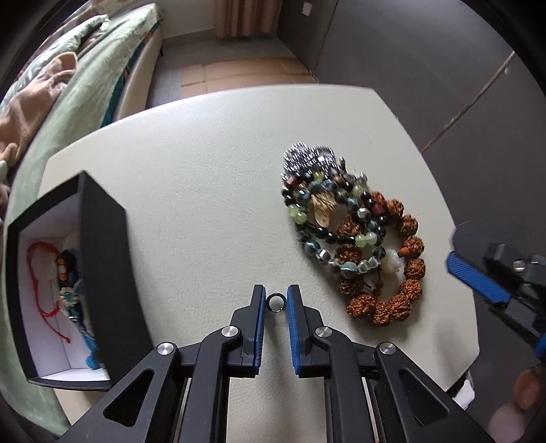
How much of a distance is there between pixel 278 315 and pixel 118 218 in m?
0.13

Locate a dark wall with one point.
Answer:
(426, 68)

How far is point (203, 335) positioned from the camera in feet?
0.38

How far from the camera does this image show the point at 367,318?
0.12m

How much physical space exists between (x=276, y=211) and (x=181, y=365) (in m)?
0.11

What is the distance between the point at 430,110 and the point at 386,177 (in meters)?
0.49

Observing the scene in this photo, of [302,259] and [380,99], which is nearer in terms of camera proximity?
[302,259]

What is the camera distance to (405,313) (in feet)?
0.39

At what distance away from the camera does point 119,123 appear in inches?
5.92

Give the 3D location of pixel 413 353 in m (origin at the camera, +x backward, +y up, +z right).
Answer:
(-0.122, -0.094, 0.112)

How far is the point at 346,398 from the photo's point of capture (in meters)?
0.04

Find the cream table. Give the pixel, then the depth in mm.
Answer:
[204,191], 141 mm

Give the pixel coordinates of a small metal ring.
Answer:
[274,302]

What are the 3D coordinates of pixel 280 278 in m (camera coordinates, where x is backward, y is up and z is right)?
(-0.131, -0.026, 0.004)

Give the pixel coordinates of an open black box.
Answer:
(65, 283)

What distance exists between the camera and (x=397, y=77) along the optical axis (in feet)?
1.40

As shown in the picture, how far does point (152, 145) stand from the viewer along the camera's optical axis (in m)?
0.15

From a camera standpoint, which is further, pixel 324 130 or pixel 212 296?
pixel 324 130

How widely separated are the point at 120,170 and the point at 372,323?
233 mm

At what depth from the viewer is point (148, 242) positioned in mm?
126
